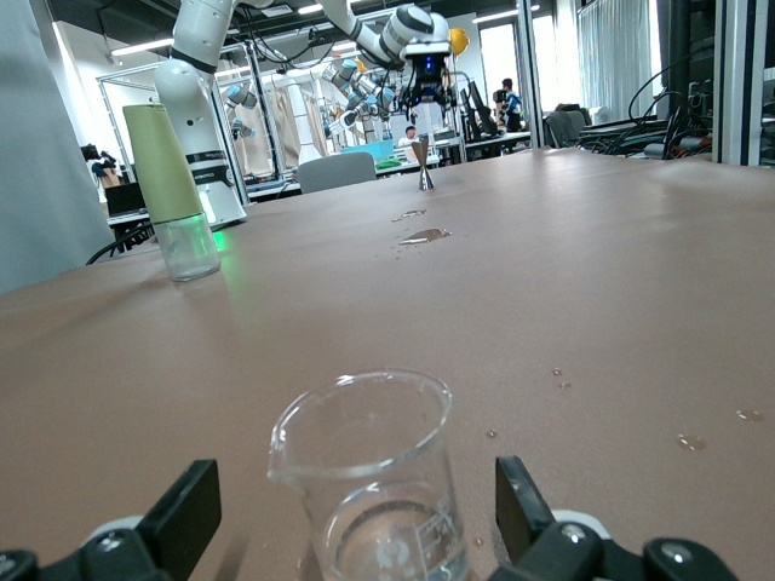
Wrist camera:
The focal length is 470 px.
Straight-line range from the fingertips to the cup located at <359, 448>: 52mm.
